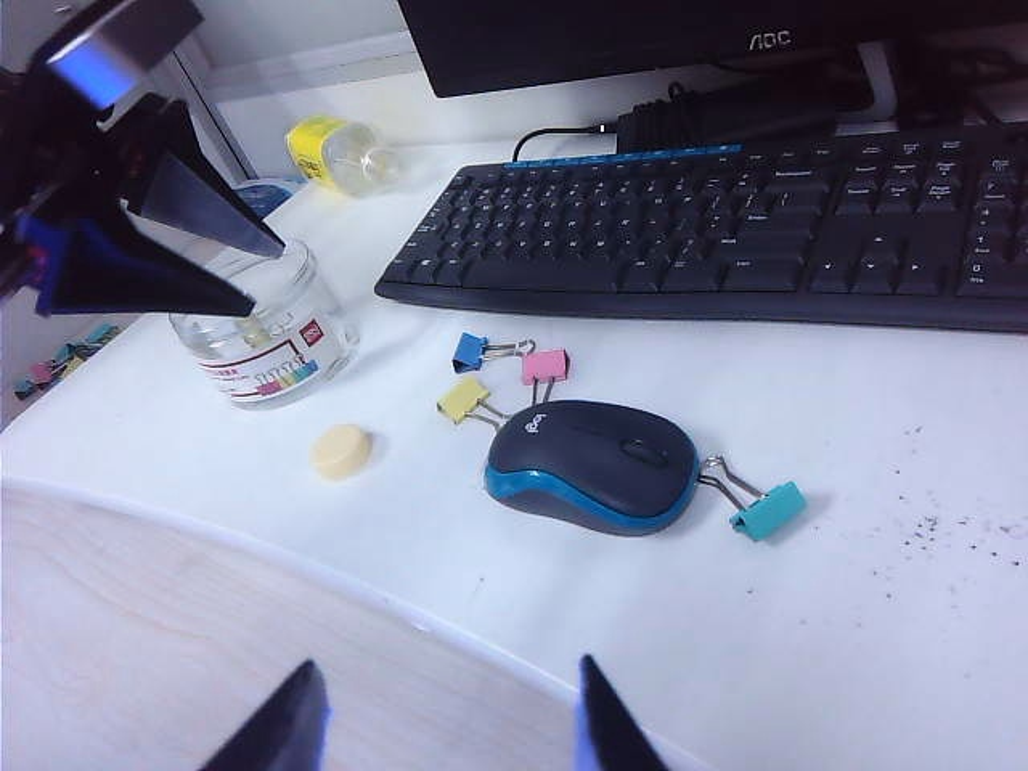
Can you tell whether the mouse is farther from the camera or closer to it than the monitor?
closer
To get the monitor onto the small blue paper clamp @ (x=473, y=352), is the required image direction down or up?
down
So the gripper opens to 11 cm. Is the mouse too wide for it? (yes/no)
no
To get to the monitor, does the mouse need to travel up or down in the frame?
up
